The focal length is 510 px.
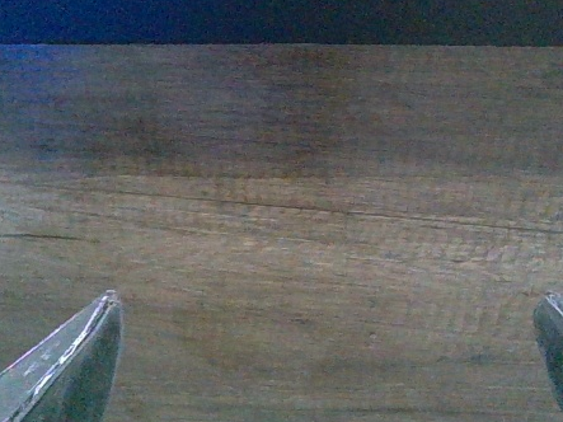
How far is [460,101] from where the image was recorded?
0.229 meters

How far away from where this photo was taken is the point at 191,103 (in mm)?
241

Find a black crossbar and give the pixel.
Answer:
(284, 10)

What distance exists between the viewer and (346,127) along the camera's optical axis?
240 millimetres

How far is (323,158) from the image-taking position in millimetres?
249

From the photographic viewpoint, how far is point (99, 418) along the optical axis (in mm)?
93

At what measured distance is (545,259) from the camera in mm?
268

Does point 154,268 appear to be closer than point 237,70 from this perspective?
No

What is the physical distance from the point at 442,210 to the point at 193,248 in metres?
0.135

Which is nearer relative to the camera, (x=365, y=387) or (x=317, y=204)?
(x=317, y=204)

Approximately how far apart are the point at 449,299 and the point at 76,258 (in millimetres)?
214

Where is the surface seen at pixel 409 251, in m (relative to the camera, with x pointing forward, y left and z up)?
(0.272, -0.069, -0.021)

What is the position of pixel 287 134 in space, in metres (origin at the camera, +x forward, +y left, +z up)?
(0.245, -0.003, 0.037)

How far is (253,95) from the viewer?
0.776ft

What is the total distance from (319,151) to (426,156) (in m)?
0.052

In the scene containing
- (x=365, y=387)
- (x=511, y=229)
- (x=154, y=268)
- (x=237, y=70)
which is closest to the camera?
(x=237, y=70)

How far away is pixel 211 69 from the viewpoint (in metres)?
0.231

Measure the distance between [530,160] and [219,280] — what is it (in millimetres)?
176
